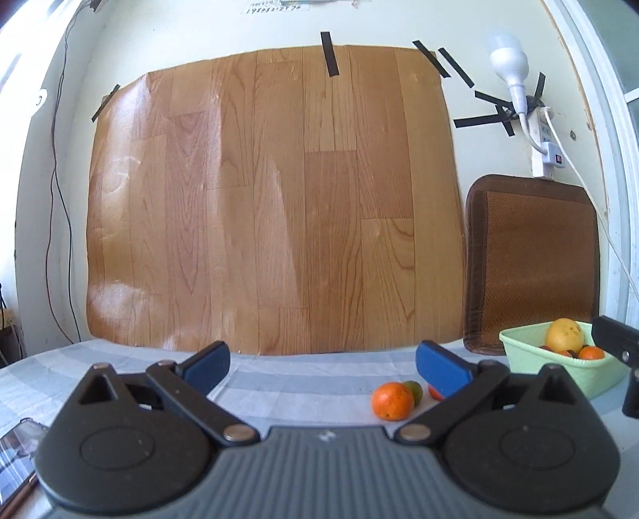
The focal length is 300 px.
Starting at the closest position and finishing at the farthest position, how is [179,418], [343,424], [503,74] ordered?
[179,418], [343,424], [503,74]

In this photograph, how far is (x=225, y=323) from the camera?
0.50 meters

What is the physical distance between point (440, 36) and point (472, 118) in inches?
8.35

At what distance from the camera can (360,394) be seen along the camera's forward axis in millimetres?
313

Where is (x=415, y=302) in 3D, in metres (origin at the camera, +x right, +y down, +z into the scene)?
(0.151, 0.047, 0.491)

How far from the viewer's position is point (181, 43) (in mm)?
456

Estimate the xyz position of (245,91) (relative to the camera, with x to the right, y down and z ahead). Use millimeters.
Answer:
(-152, -341, 464)

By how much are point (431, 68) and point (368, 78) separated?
13.5 centimetres

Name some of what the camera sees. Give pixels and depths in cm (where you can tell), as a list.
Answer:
- big yellow fruit (564, 334): 30.0 cm
- pale green basket (531, 359): 26.7 cm
- reddish fruit (433, 393)
- phone (15, 451)
- wood-pattern sheet (276, 208): 48.7 cm
- small green fruit (413, 391)

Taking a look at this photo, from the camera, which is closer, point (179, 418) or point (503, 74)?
point (179, 418)

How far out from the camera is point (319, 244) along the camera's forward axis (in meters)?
0.49

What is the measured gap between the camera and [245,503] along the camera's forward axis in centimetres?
3.8

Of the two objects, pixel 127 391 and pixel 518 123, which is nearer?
pixel 127 391

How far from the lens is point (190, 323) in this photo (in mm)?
497

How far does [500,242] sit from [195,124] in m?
0.59

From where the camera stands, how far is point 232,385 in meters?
0.33

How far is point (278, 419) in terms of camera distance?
256 millimetres

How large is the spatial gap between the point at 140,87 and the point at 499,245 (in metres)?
0.79
